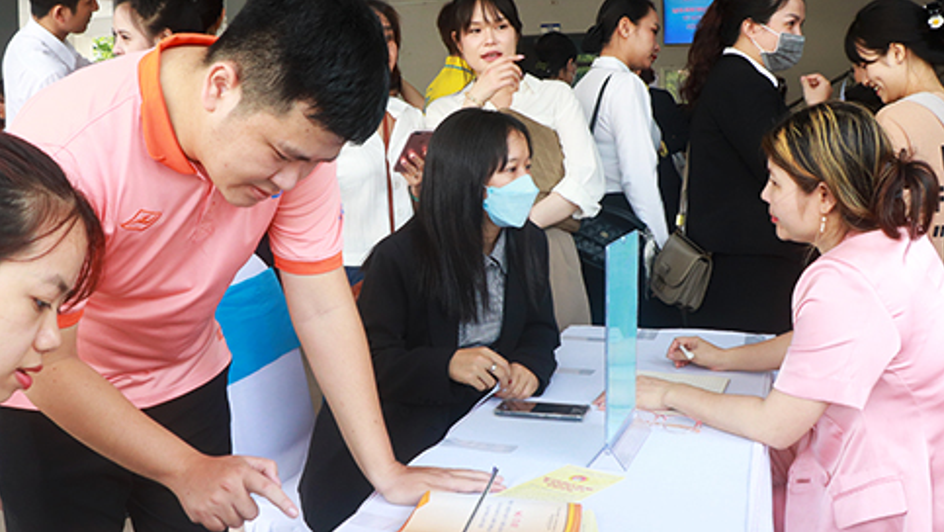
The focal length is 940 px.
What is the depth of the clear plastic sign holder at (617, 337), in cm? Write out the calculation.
Endpoints: (635, 231), (620, 467)
Actual size ≈ 34.7 cm
Size in pixels = √((635 − 620)² + (467 − 231)²) = 236 px
Depth = focal length × actual size / size in pixels = 940 × 34.7 / 236 = 138.2 cm
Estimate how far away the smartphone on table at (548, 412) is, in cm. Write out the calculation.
Endpoints: (496, 407), (586, 413)
Actual size ≈ 15.8 cm
Size in pixels = √((586 − 496)² + (413 − 407)²) = 90 px
Depth = focal length × actual size / size in pixels = 940 × 15.8 / 90 = 165.0 cm
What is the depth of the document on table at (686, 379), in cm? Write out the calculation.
Endpoints: (637, 372), (728, 385)
Actual size ≈ 17.9 cm
Size in pixels = √((728 − 637)² + (385 − 372)²) = 92 px
Depth = focal length × actual size / size in pixels = 940 × 17.9 / 92 = 182.9 cm
